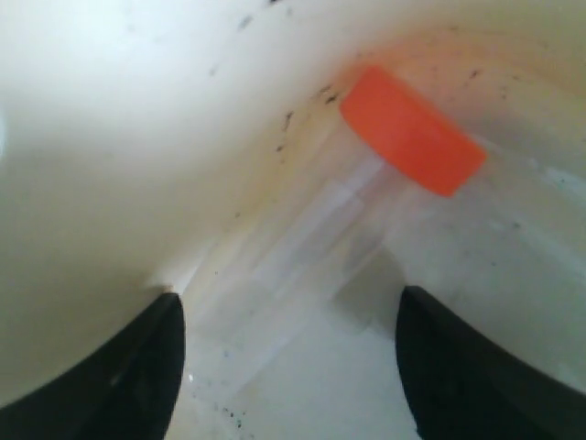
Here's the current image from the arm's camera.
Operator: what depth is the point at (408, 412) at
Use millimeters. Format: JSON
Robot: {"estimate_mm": 103}
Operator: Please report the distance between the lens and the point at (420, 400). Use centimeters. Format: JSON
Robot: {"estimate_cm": 9.6}
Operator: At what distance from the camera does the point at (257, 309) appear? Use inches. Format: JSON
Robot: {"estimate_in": 5.2}
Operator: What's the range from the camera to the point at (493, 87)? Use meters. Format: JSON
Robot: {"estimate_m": 0.104}
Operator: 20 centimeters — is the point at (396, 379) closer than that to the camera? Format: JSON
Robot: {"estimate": true}
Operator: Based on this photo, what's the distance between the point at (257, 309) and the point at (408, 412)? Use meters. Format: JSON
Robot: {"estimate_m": 0.050}
